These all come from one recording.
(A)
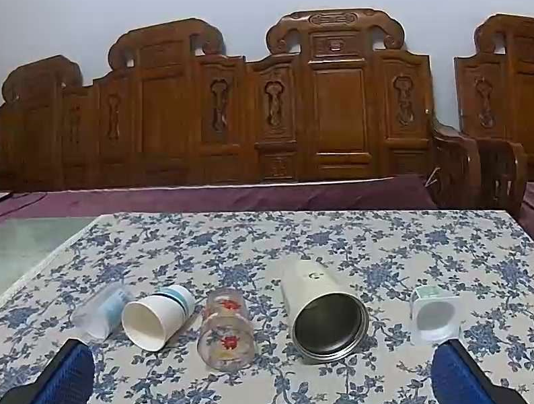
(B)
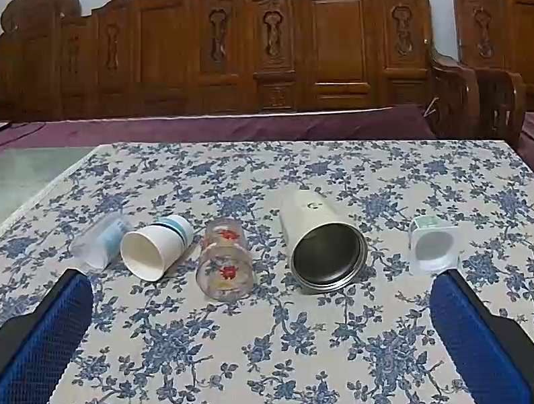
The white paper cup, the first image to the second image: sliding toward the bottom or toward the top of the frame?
toward the top

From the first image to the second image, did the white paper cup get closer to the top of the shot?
yes

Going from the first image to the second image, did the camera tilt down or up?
down

